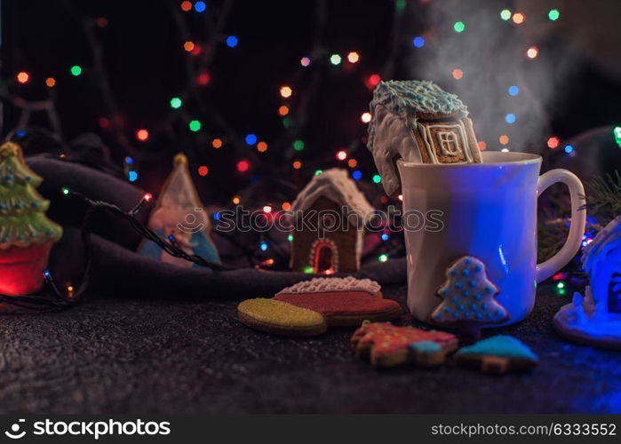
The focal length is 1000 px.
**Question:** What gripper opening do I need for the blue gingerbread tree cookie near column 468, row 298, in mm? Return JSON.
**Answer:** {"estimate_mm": 48}

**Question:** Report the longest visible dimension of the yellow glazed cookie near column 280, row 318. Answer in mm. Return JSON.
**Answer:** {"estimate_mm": 56}

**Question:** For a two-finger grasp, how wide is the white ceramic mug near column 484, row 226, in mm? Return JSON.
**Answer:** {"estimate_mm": 108}

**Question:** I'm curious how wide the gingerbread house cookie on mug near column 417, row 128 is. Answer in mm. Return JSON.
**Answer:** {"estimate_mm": 66}

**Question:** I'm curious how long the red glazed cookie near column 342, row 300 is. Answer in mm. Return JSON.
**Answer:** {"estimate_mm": 81}

